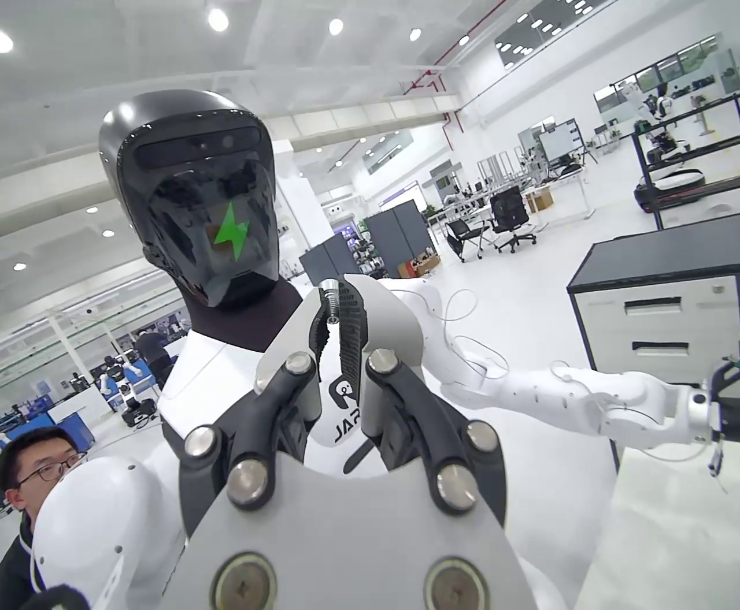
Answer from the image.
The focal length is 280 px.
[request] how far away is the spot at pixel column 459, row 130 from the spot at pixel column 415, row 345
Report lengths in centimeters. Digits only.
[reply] 888.8
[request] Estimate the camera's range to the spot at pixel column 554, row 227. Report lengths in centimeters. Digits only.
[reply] 458.0
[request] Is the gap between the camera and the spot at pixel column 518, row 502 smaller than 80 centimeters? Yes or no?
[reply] no
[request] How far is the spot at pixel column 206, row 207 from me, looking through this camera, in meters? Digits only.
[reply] 0.270
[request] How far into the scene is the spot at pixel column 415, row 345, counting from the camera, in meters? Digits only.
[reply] 0.097
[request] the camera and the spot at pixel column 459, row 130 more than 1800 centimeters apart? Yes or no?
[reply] no
